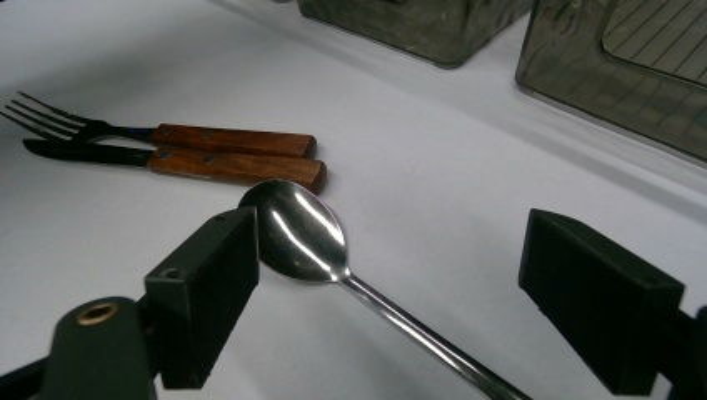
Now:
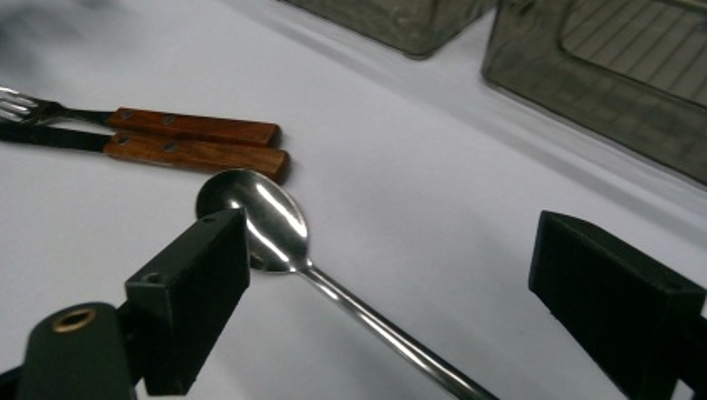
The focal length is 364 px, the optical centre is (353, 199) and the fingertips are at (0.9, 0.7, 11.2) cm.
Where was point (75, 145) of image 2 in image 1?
[120, 161]
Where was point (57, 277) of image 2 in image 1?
[104, 286]
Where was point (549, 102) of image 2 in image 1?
[589, 106]
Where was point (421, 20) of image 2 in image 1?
[451, 30]
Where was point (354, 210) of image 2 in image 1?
[391, 219]
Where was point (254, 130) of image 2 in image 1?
[290, 142]
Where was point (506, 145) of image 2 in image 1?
[544, 151]
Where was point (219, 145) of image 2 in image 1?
[256, 157]
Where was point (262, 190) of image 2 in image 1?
[300, 200]
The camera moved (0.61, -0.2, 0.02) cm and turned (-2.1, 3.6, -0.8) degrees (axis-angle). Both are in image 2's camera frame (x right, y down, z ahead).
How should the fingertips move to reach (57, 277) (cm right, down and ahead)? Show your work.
Match in image 1: (104, 286)
Lens distortion: small, but the shift is too small to rely on once the turn is undone
Depth ≈ 14.9 cm
Right of the camera = (x - centre x) · depth / focal length = (57 - 353) · 14.9 / 364 = -12.1 cm
Down from the camera = (y - centre y) · depth / focal length = (277 - 199) · 14.9 / 364 = 3.2 cm
From the fingertips = (right, down, depth) - fingertips = (-12.1, 3.2, 14.9) - (0.9, 0.7, 11.2) = (-13.0, 2.5, 3.7) cm
Between the fingers? no
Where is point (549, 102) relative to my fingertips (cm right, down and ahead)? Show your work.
Match in image 1: (589, 106)
Lens distortion: small, but the shift is too small to rely on once the turn is undone
Depth ≈ 17.7 cm
Right of the camera = (x - centre x) · depth / focal length = (549 - 353) · 17.7 / 364 = 9.5 cm
Down from the camera = (y - centre y) · depth / focal length = (102 - 199) · 17.7 / 364 = -4.7 cm
From the fingertips = (right, down, depth) - fingertips = (9.5, -4.7, 17.7) - (0.9, 0.7, 11.2) = (8.6, -5.4, 6.5) cm
Between the fingers? no
